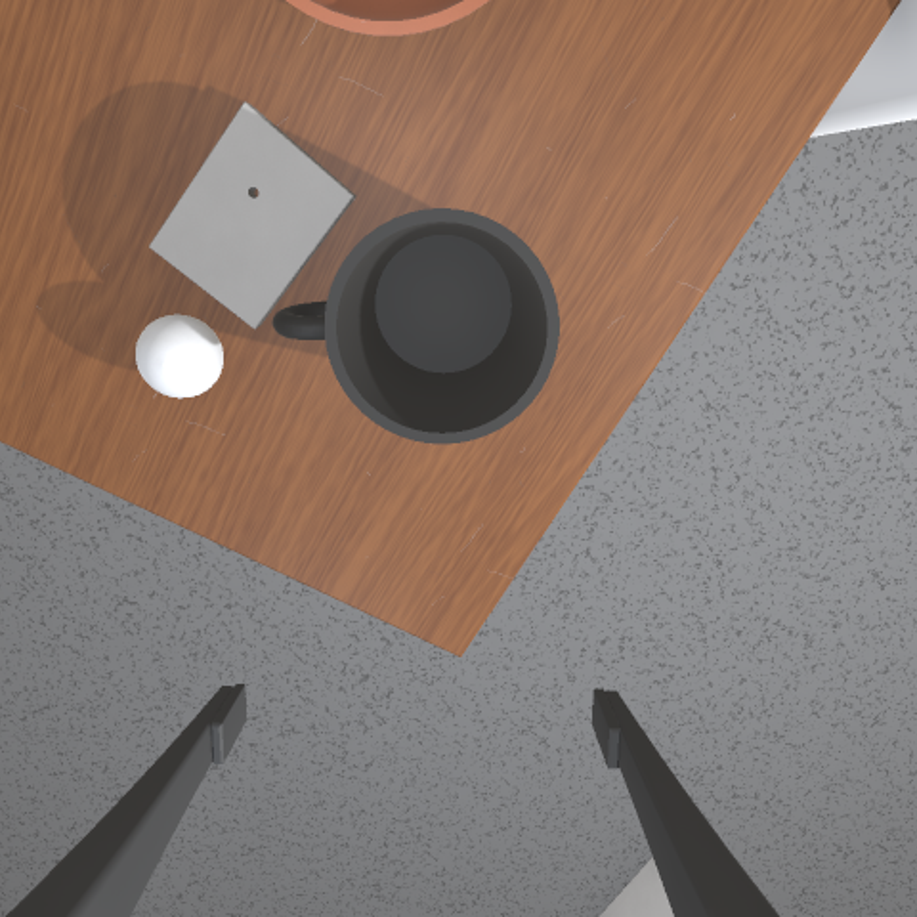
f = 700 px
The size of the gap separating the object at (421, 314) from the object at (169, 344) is 40 mm.
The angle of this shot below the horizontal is 70°.
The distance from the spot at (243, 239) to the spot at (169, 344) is 60 mm.
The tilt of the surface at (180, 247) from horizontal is 0°.
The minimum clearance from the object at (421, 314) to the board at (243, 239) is 16 mm.
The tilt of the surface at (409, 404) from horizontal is 84°.
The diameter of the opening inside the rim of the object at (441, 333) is 83 mm.
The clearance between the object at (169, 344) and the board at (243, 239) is 12 mm.
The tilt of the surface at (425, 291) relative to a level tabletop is 0°.
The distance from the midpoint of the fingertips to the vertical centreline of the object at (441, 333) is 54 mm.
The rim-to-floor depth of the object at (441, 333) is 74 mm.
